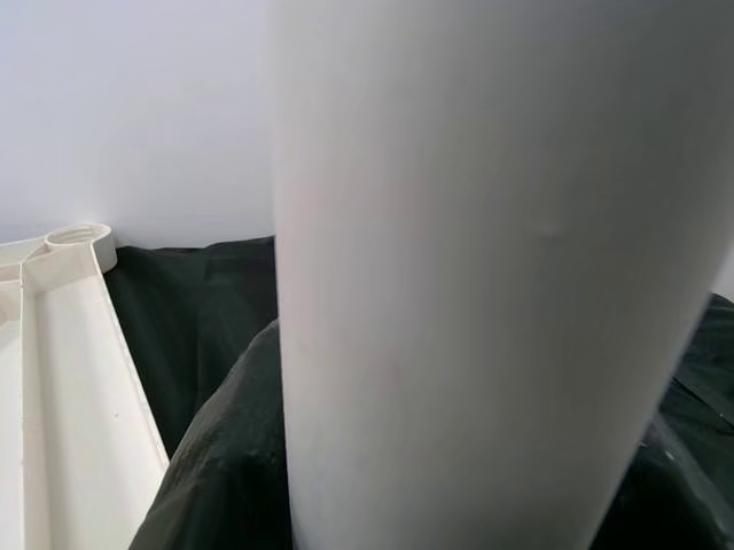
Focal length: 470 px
What distance separates the point at (x=49, y=264) from the camera?
Answer: 44.0 centimeters.
What distance separates the point at (x=143, y=291) from the camera?
Answer: 43.8 centimeters.
What distance separates the point at (x=112, y=243) from the camera?
Answer: 44.5 centimeters.
What distance separates the point at (x=100, y=367) from the camera?
Answer: 33.0 centimeters.
What distance separates the point at (x=560, y=435) from the camera?
Answer: 5.6 centimeters.
What distance separates the point at (x=93, y=430) from the camera?
Answer: 27.8 centimeters.
In this picture, how far from the camera is the point at (x=33, y=385)?
Answer: 29.7 centimeters.
